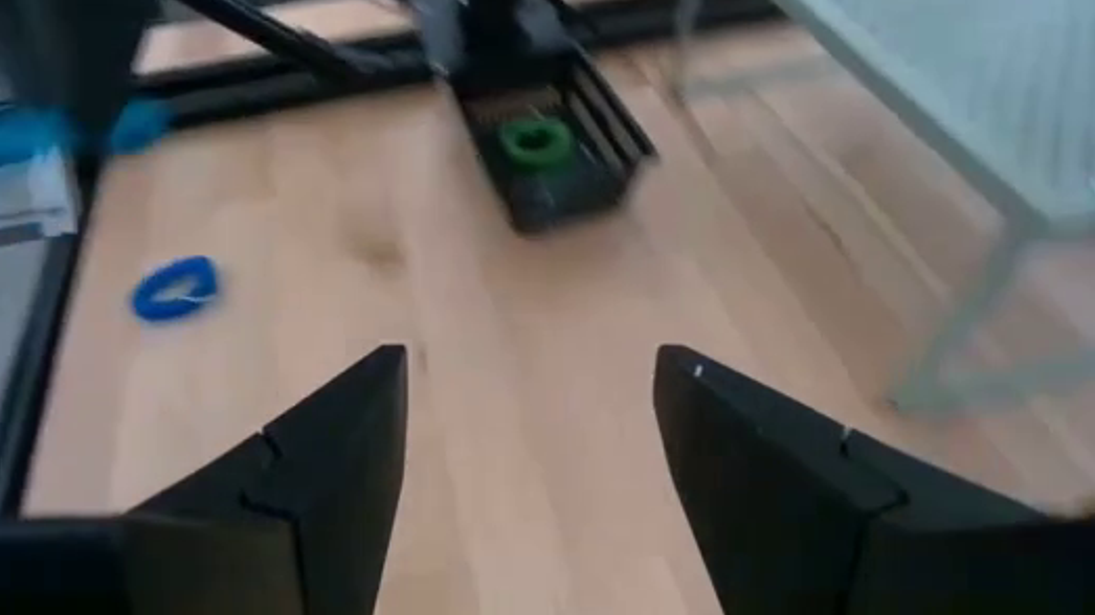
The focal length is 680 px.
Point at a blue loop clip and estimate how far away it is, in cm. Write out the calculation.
Pixel: (193, 270)
Endpoints: (134, 311), (217, 270)
Size in pixels = sqrt((217 - 134)^2 + (311 - 270)^2) = 93 px
Real size: about 5.9 cm
Distance = focal length * real size / size in pixels = 680 * 5.9 / 93 = 43.1 cm
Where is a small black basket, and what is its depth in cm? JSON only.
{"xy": [551, 193], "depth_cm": 45.4}
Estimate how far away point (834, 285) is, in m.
0.436
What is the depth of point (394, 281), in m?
0.464
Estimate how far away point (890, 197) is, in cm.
48.2
